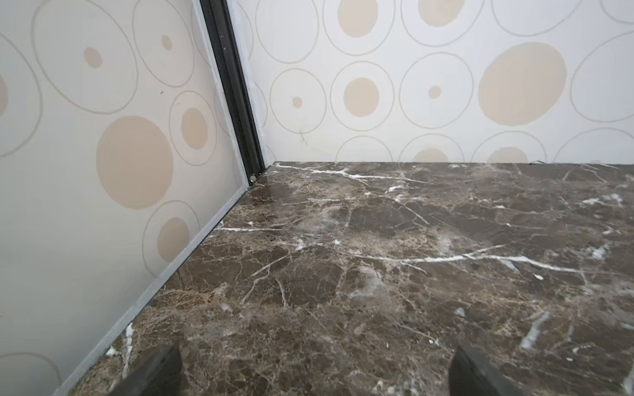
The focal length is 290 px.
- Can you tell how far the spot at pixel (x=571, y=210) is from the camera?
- 32.5 centimetres
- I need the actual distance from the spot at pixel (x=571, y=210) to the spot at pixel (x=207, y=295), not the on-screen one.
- 40.1 centimetres
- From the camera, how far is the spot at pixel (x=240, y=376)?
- 22.2 centimetres
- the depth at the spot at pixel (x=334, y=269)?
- 30.0 centimetres
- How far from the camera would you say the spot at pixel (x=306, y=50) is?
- 46.4 centimetres
